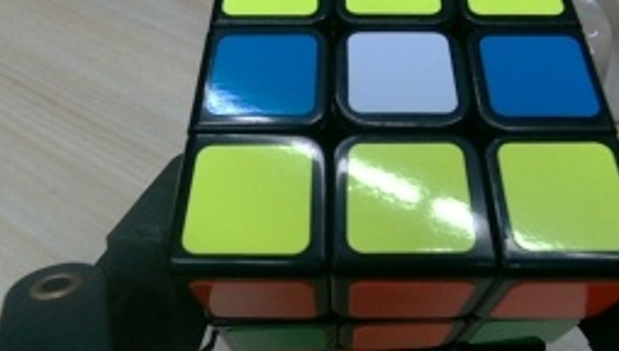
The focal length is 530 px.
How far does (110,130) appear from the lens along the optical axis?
185 millimetres

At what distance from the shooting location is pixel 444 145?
0.066 metres

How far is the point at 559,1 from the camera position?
0.253 feet

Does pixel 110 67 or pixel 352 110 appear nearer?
pixel 352 110

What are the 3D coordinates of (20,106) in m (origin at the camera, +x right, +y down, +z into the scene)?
(-0.103, -0.025, 0.192)

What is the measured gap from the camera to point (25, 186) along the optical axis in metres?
0.176

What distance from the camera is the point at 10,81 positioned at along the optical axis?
0.198m

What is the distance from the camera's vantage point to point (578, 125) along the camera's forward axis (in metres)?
0.066

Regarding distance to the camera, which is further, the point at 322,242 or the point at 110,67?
the point at 110,67

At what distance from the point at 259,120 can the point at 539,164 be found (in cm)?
3.6

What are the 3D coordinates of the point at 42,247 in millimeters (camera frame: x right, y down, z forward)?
(-80, 21, 166)

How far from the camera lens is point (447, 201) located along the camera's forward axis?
62mm

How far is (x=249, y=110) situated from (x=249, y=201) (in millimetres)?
14

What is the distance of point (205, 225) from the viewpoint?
0.207ft

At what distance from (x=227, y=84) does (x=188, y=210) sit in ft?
0.064

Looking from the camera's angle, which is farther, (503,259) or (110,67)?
(110,67)

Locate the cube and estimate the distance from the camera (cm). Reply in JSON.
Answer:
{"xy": [408, 132], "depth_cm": 6.7}
